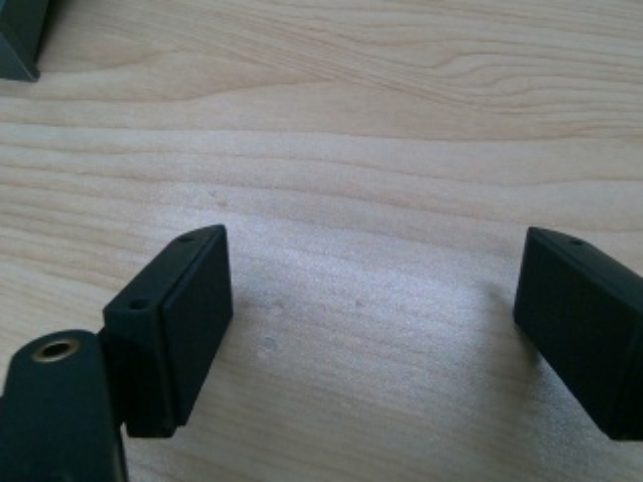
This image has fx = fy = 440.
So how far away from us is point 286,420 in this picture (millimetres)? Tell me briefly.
The distance from the camera to point 286,420 is 93 millimeters.
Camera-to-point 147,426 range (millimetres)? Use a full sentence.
As far as I can tell, point 147,426 is 67 millimeters from the camera.
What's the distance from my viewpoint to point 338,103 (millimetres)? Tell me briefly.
Along the camera's viewing axis, point 338,103 is 136 millimeters out.
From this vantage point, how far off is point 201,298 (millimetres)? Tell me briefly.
In camera coordinates, point 201,298 has a depth of 77 millimeters.
